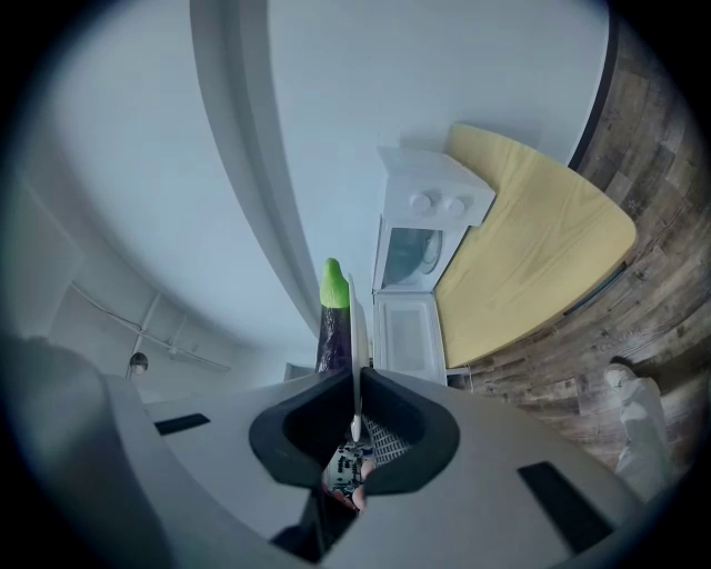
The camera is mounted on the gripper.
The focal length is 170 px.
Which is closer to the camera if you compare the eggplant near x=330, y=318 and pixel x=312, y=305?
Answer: The eggplant near x=330, y=318 is closer.
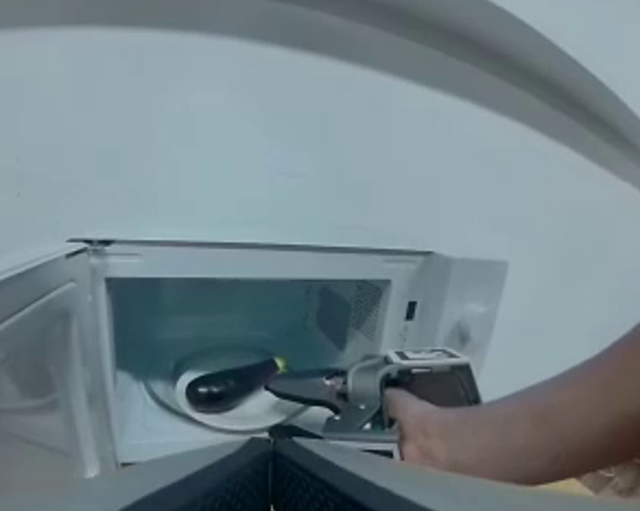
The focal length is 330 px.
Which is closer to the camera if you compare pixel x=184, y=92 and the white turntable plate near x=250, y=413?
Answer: The white turntable plate near x=250, y=413 is closer.
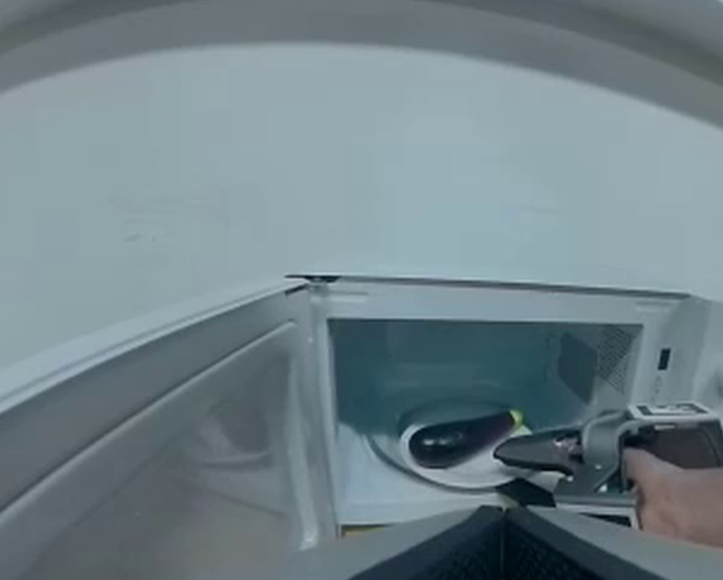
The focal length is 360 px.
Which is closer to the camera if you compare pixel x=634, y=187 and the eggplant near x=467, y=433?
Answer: The eggplant near x=467, y=433 is closer.
